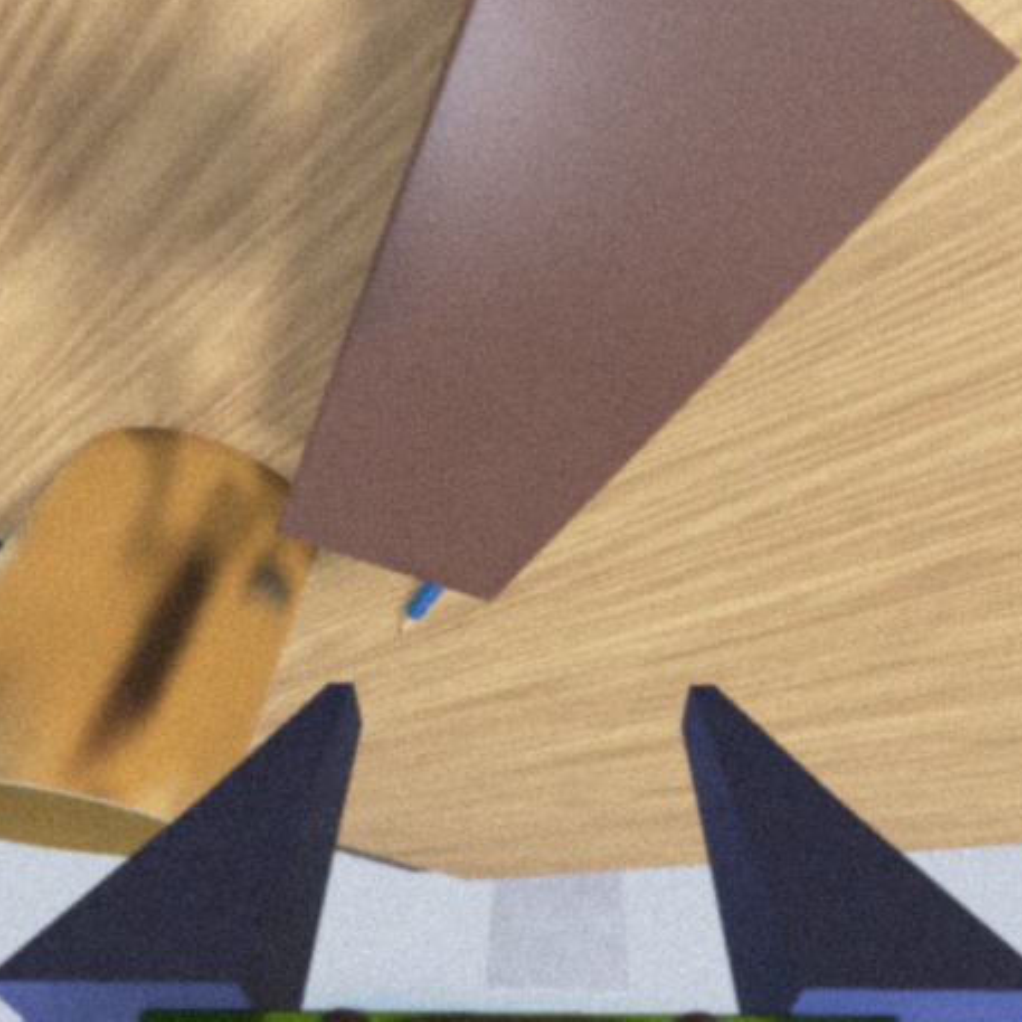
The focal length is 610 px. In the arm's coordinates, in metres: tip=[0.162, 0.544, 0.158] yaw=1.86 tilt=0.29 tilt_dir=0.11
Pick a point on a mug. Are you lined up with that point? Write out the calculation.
Mug: pixel (86, 654)
Going straight down, the gripper lands at: (539, 403)
Gap right in the image ≈ -0.104 m
Gap up in the image ≈ -0.020 m
Image right, in the arm's axes = (cos(yaw), sin(yaw)) = (cos(1.86), sin(1.86)) = (-0.285, 0.958)
Image up, in the arm's axes = (-sin(yaw), cos(yaw)) = (-0.958, -0.285)
Move = gap right * image right + gap up * image up = -0.104 * (-0.285, 0.958) + (-0.020) * (-0.958, -0.285) = (0.049, -0.094) m
New position = tip + move = (0.162, 0.544) + (0.049, -0.094) = (0.211, 0.450) m
Length of the move = sqrt(0.049^2 + (-0.094)^2) = 0.106 m
Lined up (within 0.02 m)? 0.106 >= 0.02, so no
